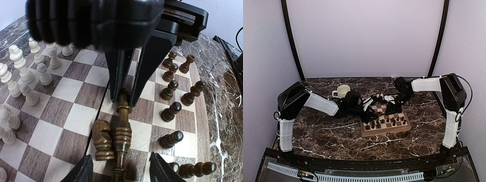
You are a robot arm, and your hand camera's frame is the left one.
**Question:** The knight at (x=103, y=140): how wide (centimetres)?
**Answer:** Approximately 1.7 centimetres

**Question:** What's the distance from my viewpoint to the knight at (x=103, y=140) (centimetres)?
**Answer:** Approximately 10.4 centimetres

